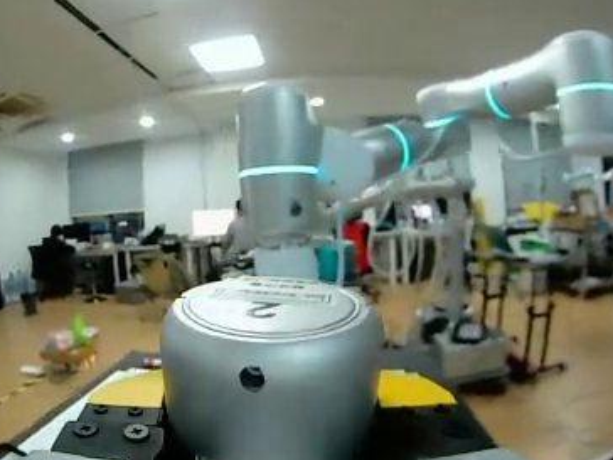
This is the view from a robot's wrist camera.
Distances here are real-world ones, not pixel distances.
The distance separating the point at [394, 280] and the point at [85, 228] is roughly 4.80 m.
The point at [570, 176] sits 3.82 m from the camera.
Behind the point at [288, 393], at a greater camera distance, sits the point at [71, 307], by 3.83 m.
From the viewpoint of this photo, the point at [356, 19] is 2.58 m away.
